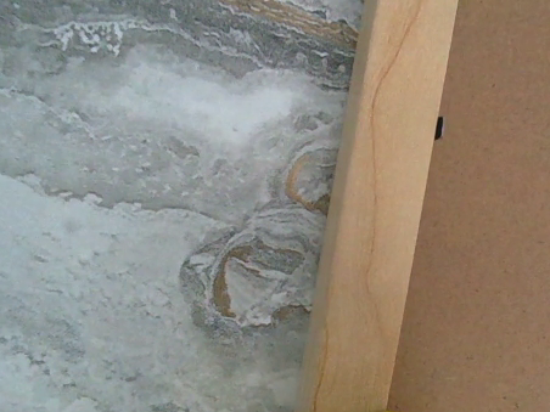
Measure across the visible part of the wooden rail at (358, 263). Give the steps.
Physical size: about 1.7 cm
Edges: (322, 258), (411, 272)
Size in pixels = sqrt((411 - 322)^2 + (272 - 258)^2) = 90 px
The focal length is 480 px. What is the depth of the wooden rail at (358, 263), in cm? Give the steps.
Depth = focal length * physical size / size in pixels = 480 * 1.7 / 90 = 9.1 cm
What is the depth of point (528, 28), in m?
0.104
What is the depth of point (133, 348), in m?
0.095
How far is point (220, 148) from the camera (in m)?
0.096
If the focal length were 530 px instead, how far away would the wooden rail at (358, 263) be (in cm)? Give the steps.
Depth = focal length * physical size / size in pixels = 530 * 1.7 / 90 = 10.0 cm
